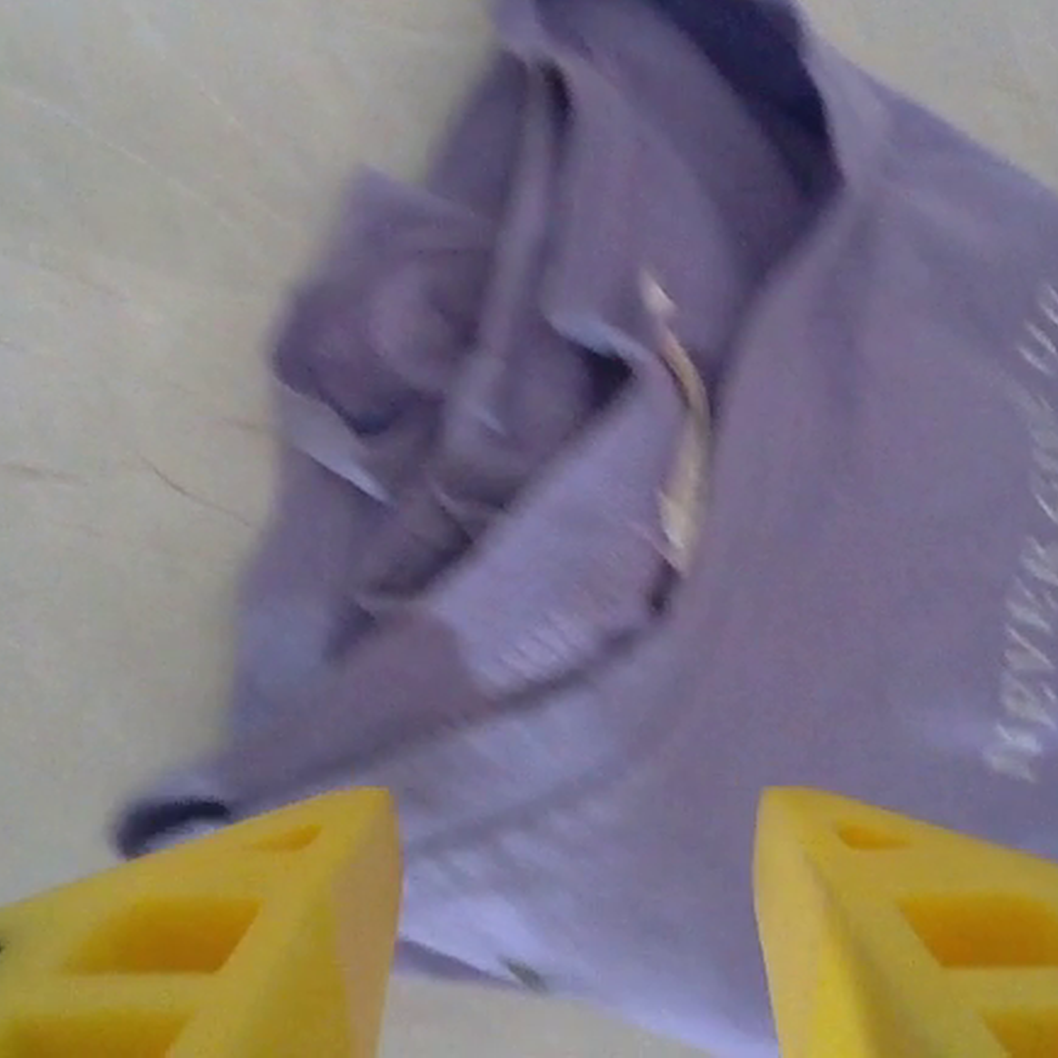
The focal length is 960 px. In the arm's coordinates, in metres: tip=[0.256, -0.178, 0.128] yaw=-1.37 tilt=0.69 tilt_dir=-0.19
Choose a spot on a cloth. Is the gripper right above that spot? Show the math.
Cloth: at (1017, 521)
Going straight down, the gripper lands at: (458, 763)
Offset right in the picture ≈ 0.122 m
Offset up in the picture ≈ 0.043 m
Picture right, in the arm's axes = (cos(yaw), sin(yaw)) = (cos(-1.37), sin(-1.37)) = (0.199, -0.980)
Picture up, in the arm's axes = (-sin(yaw), cos(yaw)) = (0.980, 0.199)
Move = offset right · picture right + offset up · picture up = 0.122 · (0.199, -0.980) + 0.043 · (0.980, 0.199) = (0.066, -0.111) m
Goal = tip + move = (0.256, -0.178) + (0.066, -0.111) = (0.322, -0.289) m
Distance to move = √(0.066² + (-0.111)²) = 0.129 m
Lined up (within 0.02 m)? 0.129 ≥ 0.02, so no
